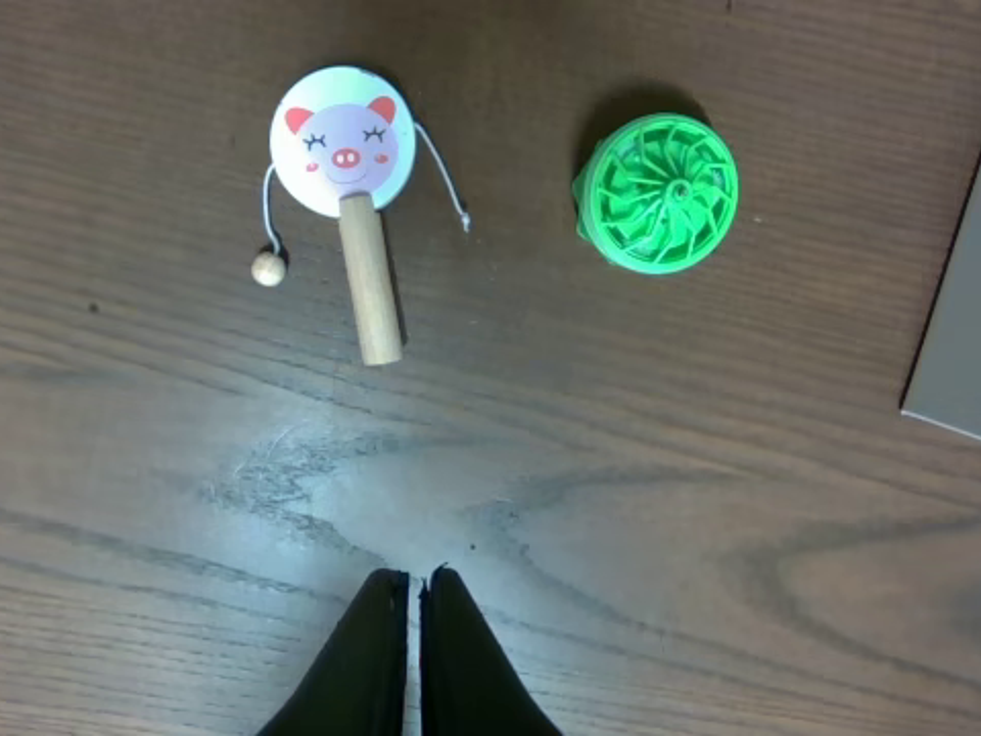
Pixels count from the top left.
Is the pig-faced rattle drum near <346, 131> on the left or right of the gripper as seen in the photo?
Left
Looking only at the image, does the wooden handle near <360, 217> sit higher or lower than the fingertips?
Higher
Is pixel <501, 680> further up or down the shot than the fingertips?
Down
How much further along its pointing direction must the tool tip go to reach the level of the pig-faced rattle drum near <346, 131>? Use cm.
Approximately 16.7 cm
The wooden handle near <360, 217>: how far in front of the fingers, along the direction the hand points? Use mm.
Approximately 157 mm
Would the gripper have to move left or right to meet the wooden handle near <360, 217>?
Left
